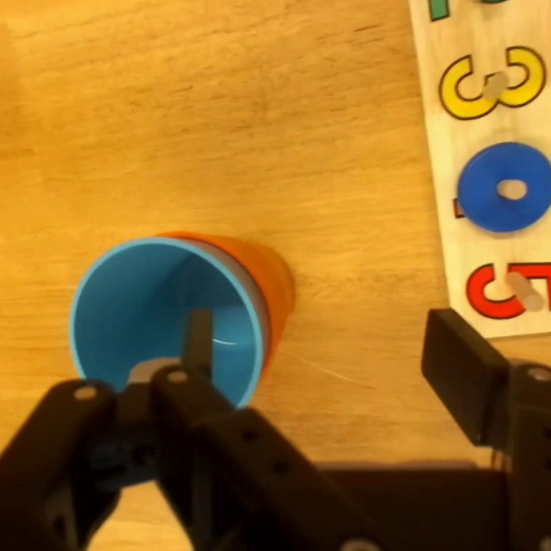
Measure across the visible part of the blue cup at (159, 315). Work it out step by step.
Physical size ~ 7.8 cm
Opposite edges: (72, 304), (268, 329)
Size in pixels = sqrt((268 - 72)**2 + (329 - 304)**2) = 198 px
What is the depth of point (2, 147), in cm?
34.3
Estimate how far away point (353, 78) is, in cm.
27.0
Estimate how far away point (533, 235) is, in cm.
24.5
